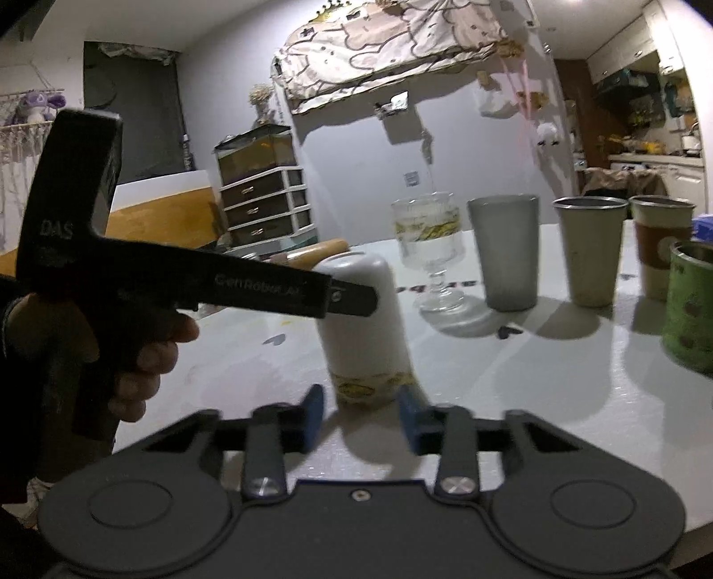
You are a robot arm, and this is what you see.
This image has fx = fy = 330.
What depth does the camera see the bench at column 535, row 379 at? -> About 212 mm.
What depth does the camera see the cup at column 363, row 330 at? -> About 195 mm.
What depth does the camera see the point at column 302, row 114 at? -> About 1244 mm.
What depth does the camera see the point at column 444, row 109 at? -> About 1088 mm.
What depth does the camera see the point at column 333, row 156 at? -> About 1303 mm.
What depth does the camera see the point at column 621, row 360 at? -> About 196 mm.
